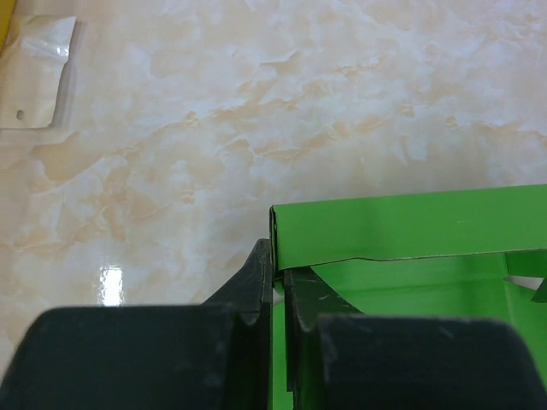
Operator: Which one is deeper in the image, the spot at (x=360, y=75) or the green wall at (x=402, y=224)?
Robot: the spot at (x=360, y=75)
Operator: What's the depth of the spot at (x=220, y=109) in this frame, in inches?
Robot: 8.2 in
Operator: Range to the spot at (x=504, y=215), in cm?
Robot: 10.6 cm
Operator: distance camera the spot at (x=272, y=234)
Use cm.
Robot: 11.0 cm
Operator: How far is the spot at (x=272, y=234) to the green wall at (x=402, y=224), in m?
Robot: 0.042 m
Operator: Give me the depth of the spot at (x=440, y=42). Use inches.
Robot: 8.8 in
